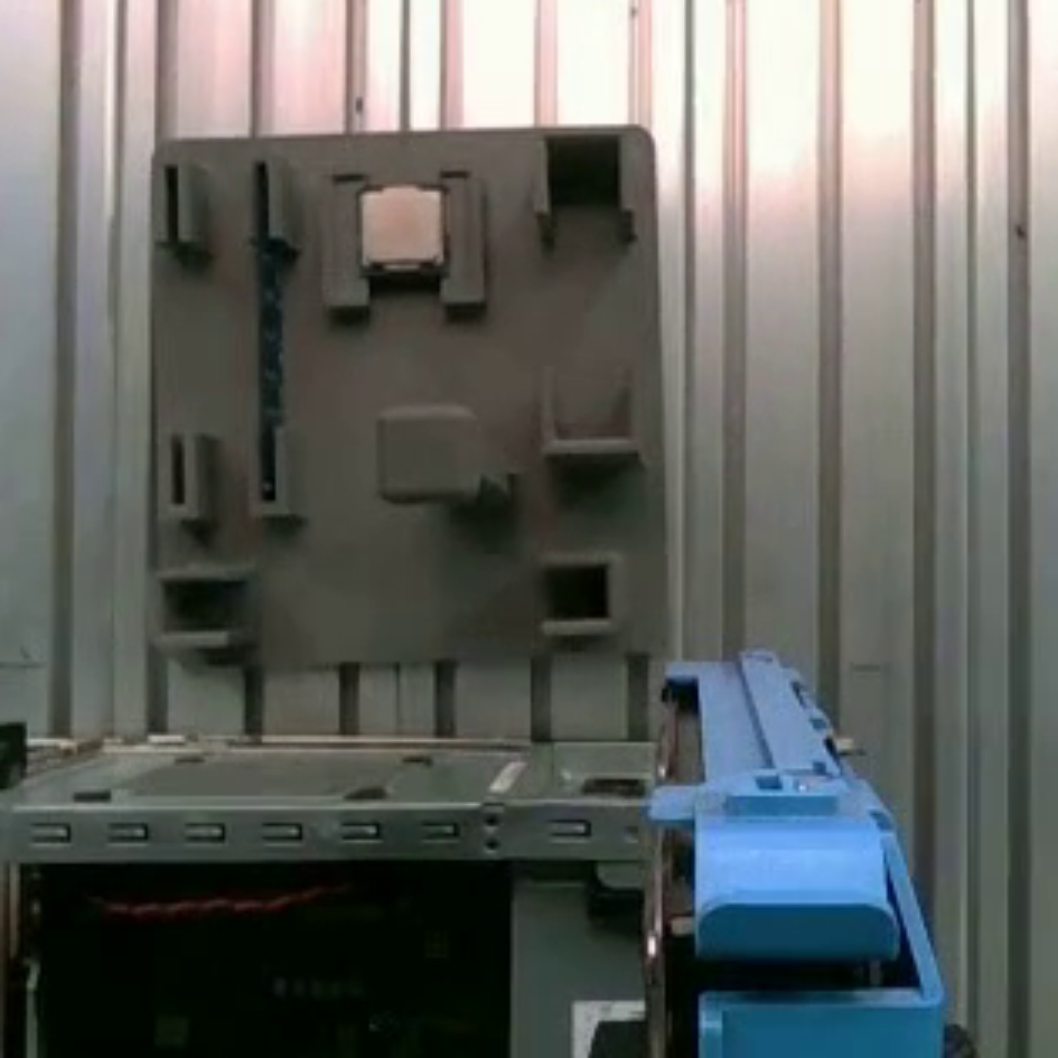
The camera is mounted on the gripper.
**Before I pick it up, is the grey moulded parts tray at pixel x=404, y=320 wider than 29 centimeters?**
no

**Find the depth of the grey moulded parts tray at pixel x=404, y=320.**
54.8 centimeters

